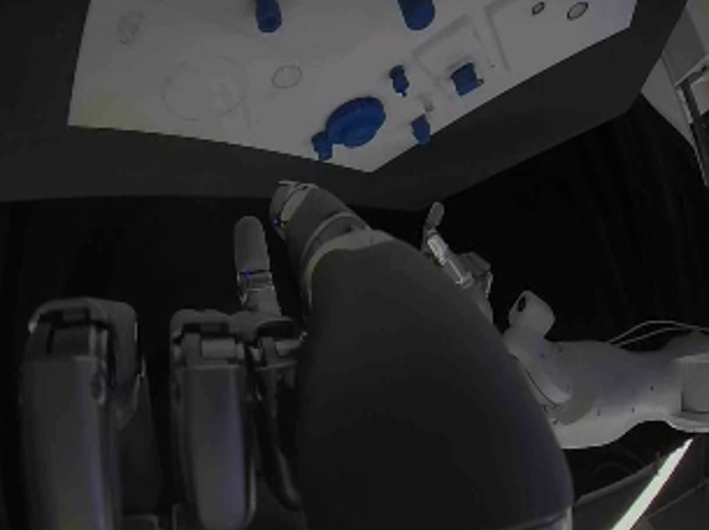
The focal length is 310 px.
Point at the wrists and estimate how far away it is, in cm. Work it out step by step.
Pixel: (345, 126)
Opposite edges: (315, 143), (384, 109)
Apparent span = √((384 - 315)² + (143 - 109)²) = 77 px
Real span ≈ 7.6 cm
Depth = focal length · real span / apparent span = 310 · 7.6 / 77 = 30.6 cm
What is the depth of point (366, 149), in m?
0.393
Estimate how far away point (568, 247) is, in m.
0.891
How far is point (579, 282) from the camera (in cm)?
87.7
